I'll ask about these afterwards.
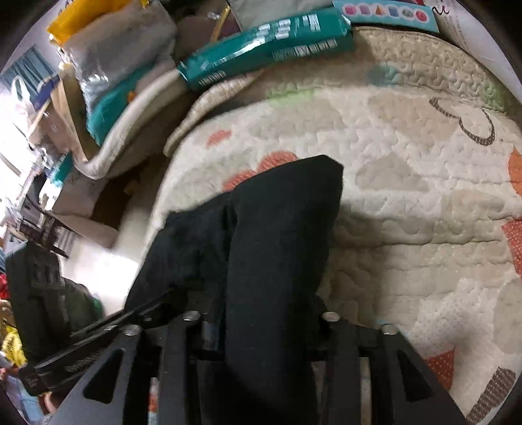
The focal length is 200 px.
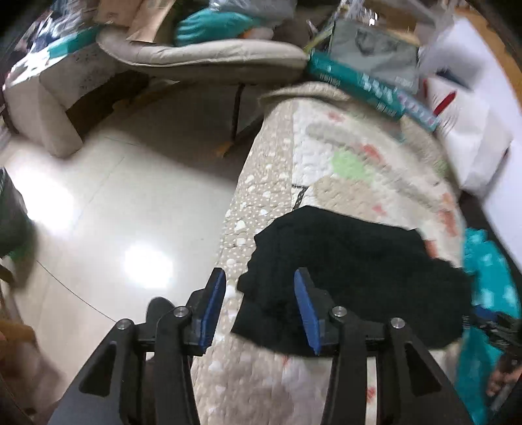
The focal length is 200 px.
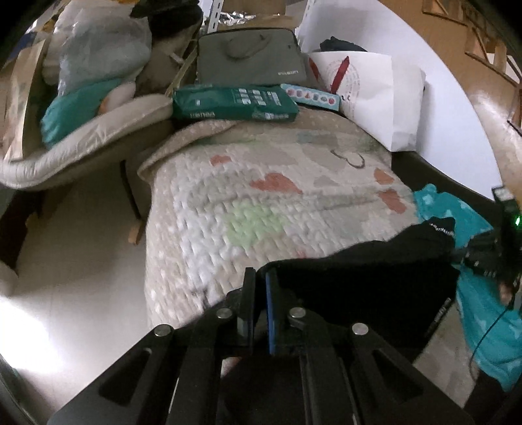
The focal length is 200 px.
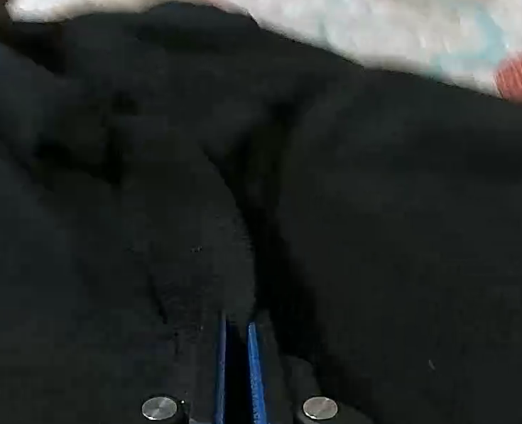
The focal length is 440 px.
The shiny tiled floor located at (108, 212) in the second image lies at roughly 51.4 centimeters from the camera.
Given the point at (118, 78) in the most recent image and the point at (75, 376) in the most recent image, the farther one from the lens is the point at (118, 78) in the most recent image.
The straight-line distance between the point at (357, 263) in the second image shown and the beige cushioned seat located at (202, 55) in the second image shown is 55.1 centimeters.
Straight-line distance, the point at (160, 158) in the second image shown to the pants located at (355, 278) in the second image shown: 73.1 centimeters.
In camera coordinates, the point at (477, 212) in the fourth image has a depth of 13.3 centimeters.
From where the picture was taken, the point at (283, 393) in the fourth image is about 8.2 centimeters away.
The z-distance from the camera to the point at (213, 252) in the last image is 13.1 centimeters.
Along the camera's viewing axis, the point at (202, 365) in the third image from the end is 17.4 centimeters out.
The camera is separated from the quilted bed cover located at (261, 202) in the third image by 34.0 centimeters.
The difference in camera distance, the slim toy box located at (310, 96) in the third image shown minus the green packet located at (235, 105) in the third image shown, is 13.0 centimeters.
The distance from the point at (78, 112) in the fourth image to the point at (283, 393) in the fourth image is 12.3 centimeters.
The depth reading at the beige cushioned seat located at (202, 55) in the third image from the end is 35.9 centimeters.
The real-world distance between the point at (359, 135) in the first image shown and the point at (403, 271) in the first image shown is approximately 14.7 centimeters.
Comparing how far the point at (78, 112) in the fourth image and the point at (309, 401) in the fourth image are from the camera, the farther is the point at (78, 112) in the fourth image.
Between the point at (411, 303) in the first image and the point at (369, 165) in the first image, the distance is 13.2 centimeters.
